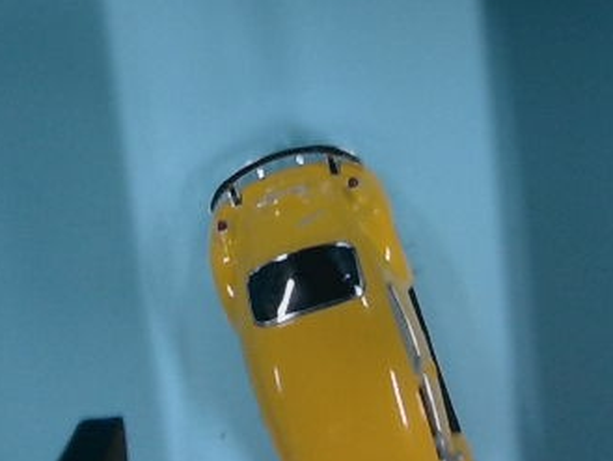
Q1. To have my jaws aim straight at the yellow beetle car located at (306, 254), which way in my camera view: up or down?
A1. up

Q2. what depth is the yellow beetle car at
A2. about 20.1cm

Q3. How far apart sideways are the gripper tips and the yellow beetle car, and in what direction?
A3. left: 1.5cm

